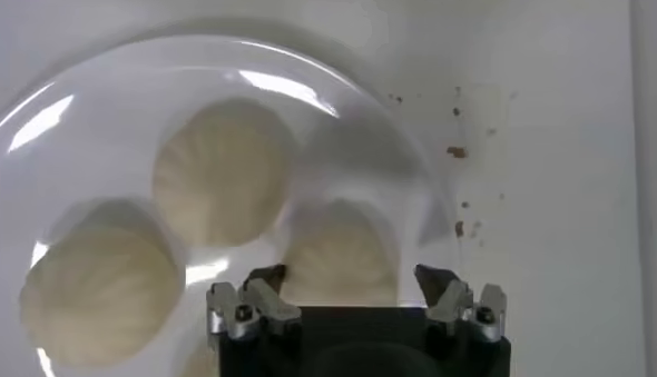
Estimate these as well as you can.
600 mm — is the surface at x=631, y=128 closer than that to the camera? yes
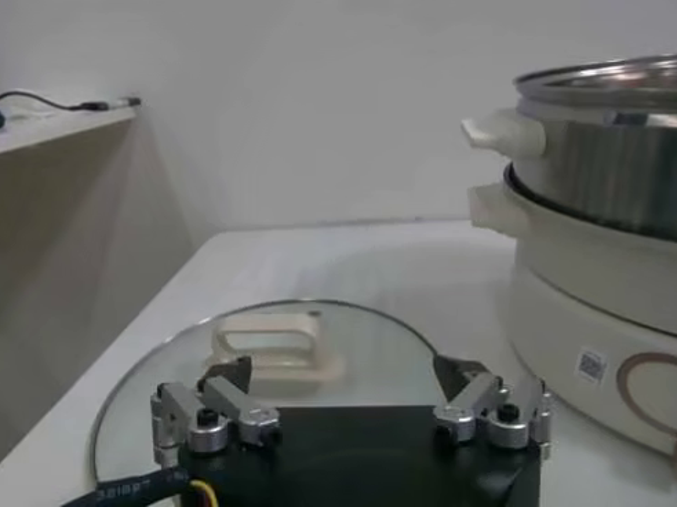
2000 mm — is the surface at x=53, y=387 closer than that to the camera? yes
